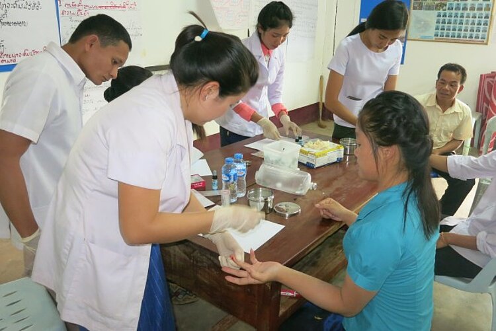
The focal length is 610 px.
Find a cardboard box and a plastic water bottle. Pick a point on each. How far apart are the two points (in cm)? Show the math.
Cardboard box: pixel (321, 155), depth ≈ 295.7 cm
Plastic water bottle: pixel (284, 179), depth ≈ 275.2 cm
Offset across the image ≈ 22.0 cm
Depth offset = 295.7 − 275.2 = 20.5 cm
Distance = √(offset across the image² + depth offset²) = √(22.0² + 20.5²) = 30.1 cm
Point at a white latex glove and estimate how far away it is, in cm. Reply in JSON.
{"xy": [235, 219], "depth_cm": 216.4}
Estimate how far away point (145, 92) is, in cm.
198.0
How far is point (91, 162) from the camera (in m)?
1.962
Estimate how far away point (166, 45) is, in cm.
414.7
